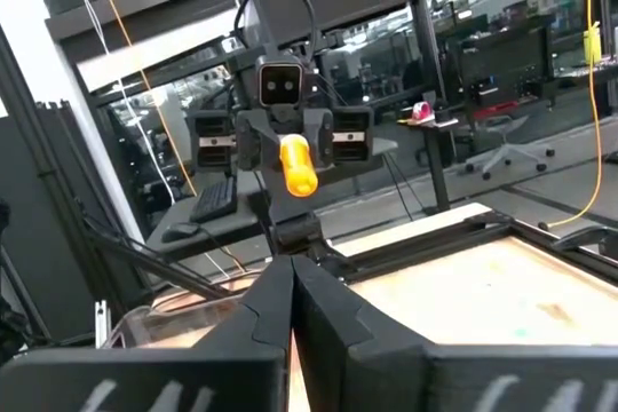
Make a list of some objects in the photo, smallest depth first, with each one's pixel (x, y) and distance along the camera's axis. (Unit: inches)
clear plastic container: [144, 326], 23.8 in
black computer mouse: [176, 231], 41.5 in
black keyboard: [218, 200], 48.3 in
black monitor: [510, 65], 79.4 in
yellow bottle: [592, 45], 91.5 in
office chair: [502, 125], 135.6 in

